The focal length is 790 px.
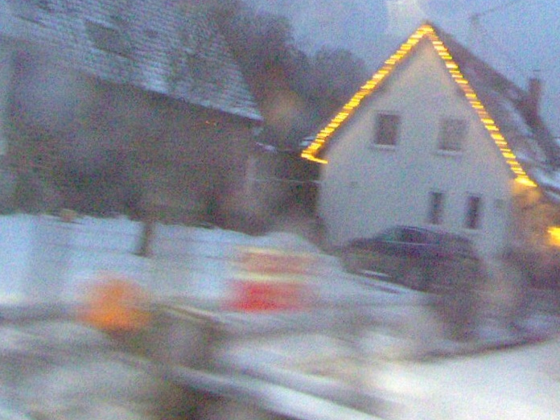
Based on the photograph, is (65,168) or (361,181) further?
(361,181)

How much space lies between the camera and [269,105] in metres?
16.2

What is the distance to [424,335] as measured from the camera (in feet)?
29.8

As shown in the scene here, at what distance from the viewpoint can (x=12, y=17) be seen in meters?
27.6

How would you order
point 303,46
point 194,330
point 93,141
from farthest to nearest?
point 93,141, point 303,46, point 194,330

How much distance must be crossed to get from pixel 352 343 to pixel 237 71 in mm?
4320

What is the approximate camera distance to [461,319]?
9.75m

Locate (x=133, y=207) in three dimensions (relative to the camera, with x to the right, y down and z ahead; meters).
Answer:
(-4.63, -0.04, 28.28)

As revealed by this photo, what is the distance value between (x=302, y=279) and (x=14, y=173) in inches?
876

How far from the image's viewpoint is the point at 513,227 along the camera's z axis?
27153 millimetres

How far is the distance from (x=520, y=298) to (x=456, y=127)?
55.9 feet

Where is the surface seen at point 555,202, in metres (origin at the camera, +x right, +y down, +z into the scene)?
(9.90, -0.31, 27.47)

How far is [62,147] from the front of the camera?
28.3 metres

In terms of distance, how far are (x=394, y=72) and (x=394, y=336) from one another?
875 inches

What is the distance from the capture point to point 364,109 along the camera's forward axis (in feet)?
100

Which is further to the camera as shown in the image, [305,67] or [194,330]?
[305,67]

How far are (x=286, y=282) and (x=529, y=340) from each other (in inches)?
255

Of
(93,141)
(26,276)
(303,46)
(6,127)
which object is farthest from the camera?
(93,141)

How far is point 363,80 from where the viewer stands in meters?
30.2

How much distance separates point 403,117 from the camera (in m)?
29.6

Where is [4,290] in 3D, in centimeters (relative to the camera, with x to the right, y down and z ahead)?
(-299, 88, 995)

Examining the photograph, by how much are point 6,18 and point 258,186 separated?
544 inches

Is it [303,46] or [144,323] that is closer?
[144,323]
